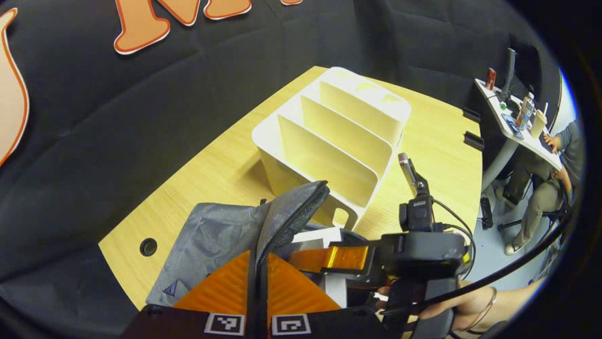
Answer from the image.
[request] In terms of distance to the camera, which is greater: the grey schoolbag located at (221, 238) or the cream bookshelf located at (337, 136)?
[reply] the cream bookshelf
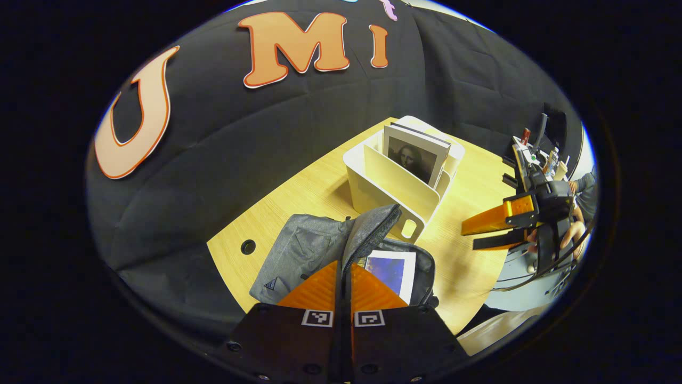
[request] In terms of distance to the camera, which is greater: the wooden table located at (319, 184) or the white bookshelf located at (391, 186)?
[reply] the wooden table
